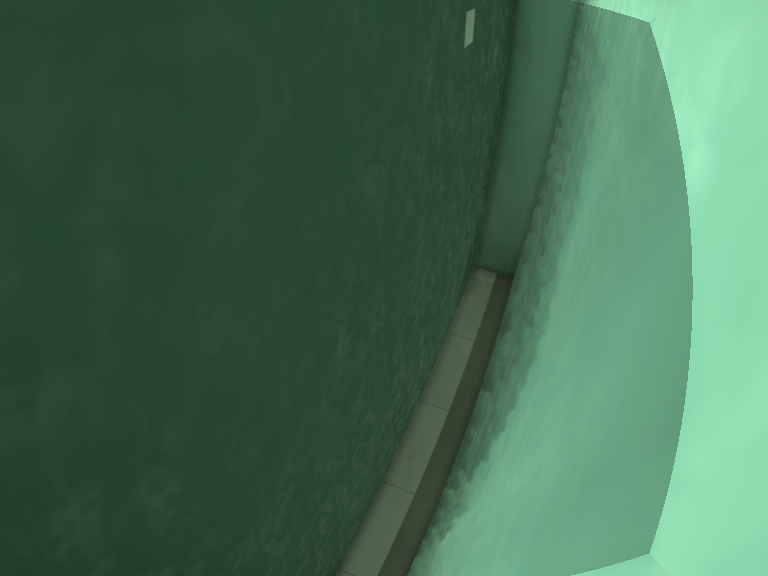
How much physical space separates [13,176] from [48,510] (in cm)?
18.5

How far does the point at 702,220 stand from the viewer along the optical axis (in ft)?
0.305

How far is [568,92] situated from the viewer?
0.966 metres

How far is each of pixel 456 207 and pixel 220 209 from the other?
0.921m

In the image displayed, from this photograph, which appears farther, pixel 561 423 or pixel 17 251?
pixel 561 423

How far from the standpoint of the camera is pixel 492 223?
194.7 centimetres

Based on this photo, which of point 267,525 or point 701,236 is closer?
point 701,236

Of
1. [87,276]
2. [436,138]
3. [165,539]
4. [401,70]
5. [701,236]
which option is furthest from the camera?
[436,138]

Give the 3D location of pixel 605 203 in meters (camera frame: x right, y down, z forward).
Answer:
(0.158, -0.060, 0.246)

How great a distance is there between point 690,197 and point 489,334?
1.860m

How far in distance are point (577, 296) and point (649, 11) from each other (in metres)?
0.213

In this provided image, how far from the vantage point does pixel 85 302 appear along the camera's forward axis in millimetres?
160

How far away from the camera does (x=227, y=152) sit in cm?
22.9

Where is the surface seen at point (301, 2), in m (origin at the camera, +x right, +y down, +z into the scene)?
(-0.061, -0.210, 0.232)

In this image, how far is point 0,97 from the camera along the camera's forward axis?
8.6 centimetres

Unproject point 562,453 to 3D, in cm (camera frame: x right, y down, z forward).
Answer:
(9.0, 8.3, 17.2)

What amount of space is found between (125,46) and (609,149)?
1.080 ft

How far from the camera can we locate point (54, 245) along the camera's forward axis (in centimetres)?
13.5

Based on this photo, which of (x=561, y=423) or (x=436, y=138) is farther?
(x=436, y=138)

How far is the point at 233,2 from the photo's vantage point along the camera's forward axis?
179 millimetres

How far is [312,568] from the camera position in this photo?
0.798 m

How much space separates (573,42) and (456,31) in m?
0.879

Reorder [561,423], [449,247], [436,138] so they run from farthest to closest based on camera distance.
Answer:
[449,247]
[436,138]
[561,423]
